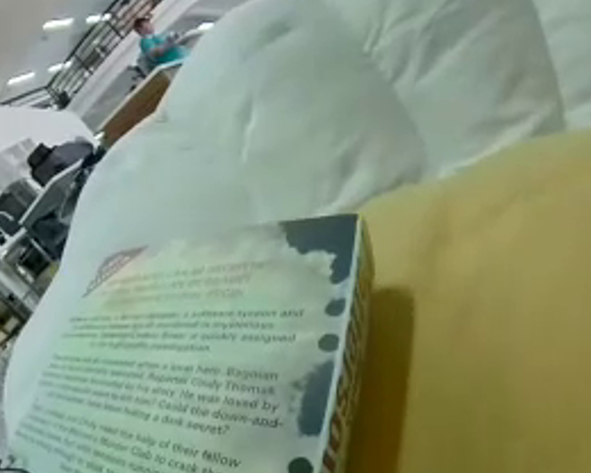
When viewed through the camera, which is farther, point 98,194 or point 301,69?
point 301,69

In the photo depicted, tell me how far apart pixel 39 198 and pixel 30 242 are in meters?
1.22

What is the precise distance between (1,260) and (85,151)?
4.781 feet

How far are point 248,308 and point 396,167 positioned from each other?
10.10 inches

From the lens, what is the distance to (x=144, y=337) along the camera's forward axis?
125 mm

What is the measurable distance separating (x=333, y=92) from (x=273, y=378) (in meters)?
0.32

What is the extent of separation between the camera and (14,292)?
3.31 meters

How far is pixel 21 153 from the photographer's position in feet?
15.64

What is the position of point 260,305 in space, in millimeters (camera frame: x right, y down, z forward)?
(-12, 24, 122)

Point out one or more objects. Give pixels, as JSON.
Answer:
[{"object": "book", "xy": [185, 396]}]

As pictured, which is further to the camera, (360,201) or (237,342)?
(360,201)

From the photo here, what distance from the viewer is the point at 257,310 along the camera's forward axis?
4.78 inches

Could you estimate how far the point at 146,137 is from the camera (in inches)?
14.27

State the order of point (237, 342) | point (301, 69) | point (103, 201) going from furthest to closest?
point (301, 69) > point (103, 201) > point (237, 342)

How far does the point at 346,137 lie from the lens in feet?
1.13

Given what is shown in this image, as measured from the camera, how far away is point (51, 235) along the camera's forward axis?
9.268 ft

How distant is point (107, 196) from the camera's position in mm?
314

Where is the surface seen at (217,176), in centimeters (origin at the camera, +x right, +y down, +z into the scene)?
(-7.2, -5.9, 33.3)
